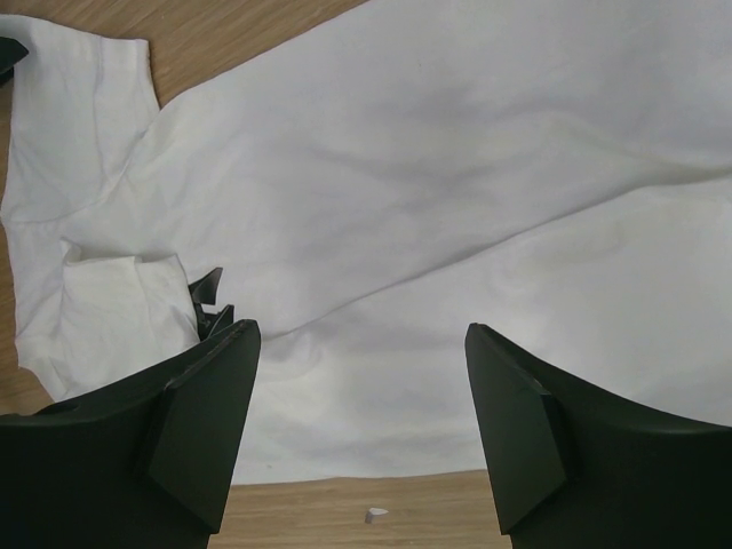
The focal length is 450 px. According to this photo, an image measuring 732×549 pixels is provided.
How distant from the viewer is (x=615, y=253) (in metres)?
0.26

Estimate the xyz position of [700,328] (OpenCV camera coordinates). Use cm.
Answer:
(19.0, 3.1, 25.2)

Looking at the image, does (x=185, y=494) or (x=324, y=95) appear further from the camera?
(x=324, y=95)

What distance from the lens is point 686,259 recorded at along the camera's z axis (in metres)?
0.25

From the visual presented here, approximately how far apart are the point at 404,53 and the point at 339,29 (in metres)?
0.05

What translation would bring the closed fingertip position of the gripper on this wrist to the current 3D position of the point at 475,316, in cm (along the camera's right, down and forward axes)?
(7.4, 1.0, 14.8)

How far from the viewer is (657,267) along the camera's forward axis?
0.25 meters

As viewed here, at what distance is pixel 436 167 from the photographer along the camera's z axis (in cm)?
28.4

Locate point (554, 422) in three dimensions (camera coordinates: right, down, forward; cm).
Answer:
(3.3, 2.6, 7.8)

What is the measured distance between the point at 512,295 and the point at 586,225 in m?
0.06

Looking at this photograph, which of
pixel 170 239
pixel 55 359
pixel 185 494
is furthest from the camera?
pixel 55 359

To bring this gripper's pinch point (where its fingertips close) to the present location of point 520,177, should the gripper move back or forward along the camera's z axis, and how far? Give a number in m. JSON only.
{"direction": "forward", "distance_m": 0.118}

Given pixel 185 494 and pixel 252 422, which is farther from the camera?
pixel 252 422

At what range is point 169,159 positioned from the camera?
0.36 metres

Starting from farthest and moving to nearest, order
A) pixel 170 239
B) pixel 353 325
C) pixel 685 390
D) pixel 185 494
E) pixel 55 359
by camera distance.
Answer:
pixel 55 359, pixel 170 239, pixel 353 325, pixel 685 390, pixel 185 494

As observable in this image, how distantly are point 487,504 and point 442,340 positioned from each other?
13.2 cm

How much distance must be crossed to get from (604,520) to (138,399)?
0.254ft

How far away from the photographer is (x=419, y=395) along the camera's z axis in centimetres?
32.7

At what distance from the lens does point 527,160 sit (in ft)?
0.87

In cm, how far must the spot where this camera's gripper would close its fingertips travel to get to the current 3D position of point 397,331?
17.5

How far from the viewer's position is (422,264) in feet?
0.99

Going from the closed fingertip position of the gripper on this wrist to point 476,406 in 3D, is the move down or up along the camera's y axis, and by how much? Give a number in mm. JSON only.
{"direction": "down", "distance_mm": 22}

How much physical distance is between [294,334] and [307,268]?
56 millimetres

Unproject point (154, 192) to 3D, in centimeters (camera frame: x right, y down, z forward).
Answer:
(-17.8, -6.8, 37.2)

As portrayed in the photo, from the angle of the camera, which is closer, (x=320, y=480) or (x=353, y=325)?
(x=353, y=325)

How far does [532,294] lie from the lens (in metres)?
0.28

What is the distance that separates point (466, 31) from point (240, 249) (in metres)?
0.22
